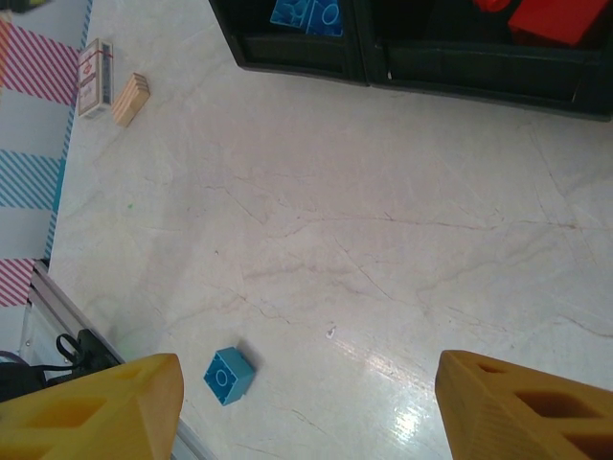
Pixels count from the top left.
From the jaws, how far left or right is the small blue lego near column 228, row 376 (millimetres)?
Best guess: 62 millimeters left.
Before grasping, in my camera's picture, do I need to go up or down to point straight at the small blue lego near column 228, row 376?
Head down to aim at the small blue lego near column 228, row 376.
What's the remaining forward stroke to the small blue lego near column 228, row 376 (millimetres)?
Something like 152 millimeters.
